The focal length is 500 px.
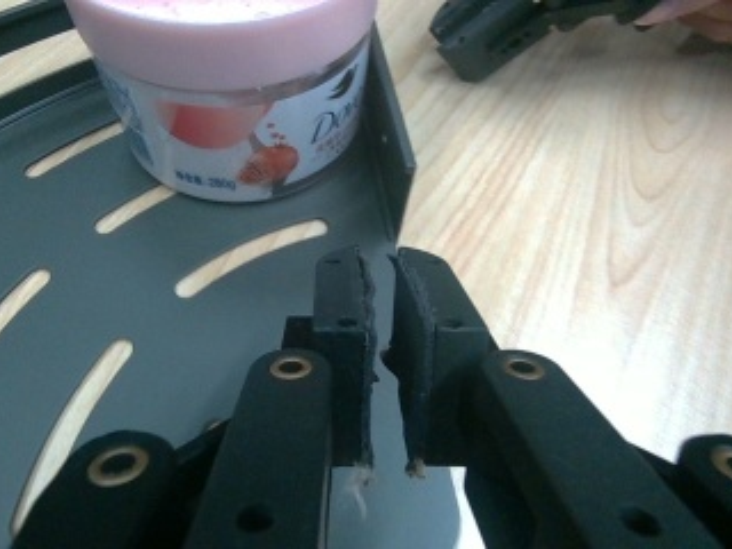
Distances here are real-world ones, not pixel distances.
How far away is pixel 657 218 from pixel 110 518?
20.6cm

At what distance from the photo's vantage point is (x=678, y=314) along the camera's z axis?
0.17m

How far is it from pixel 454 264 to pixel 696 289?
0.280ft

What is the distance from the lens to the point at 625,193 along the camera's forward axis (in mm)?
201

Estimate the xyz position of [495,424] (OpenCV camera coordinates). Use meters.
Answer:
(0.017, 0.020, 0.068)

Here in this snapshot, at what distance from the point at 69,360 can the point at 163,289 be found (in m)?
0.04

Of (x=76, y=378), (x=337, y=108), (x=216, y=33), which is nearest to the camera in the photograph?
(x=216, y=33)

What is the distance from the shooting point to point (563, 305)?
170 mm

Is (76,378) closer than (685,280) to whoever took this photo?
Yes

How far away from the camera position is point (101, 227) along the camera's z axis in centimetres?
16.7

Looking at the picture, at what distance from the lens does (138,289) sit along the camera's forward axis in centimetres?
15.7

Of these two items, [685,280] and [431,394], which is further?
[685,280]

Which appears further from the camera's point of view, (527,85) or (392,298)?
(527,85)

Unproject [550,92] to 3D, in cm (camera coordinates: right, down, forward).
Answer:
(8.2, -8.2, 22.8)

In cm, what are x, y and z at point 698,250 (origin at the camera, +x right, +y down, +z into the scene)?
(12.2, -0.9, 19.0)

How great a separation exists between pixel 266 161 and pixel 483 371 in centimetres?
11.2

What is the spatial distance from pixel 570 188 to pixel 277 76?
0.406ft

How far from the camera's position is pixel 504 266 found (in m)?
0.17

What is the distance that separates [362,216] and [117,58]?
9.1cm

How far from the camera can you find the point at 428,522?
0.432 ft

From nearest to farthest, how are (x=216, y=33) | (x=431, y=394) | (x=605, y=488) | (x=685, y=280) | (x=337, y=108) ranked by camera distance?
1. (x=605, y=488)
2. (x=431, y=394)
3. (x=216, y=33)
4. (x=337, y=108)
5. (x=685, y=280)

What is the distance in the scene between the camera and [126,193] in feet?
0.58

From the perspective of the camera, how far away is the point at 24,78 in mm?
194
